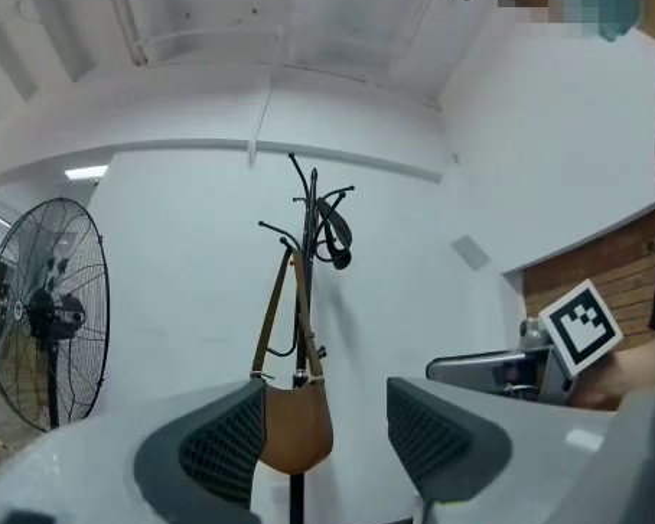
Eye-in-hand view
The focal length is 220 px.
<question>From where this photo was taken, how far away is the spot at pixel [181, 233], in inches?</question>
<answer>39.1</answer>
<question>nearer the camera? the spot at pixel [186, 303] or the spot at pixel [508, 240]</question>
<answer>spot at pixel [186, 303]</answer>
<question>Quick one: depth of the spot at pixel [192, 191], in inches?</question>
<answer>42.8</answer>
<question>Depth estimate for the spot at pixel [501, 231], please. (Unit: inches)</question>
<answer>43.3</answer>
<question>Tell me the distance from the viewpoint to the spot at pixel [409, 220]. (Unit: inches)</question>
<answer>49.5</answer>
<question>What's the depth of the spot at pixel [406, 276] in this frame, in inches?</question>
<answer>44.0</answer>
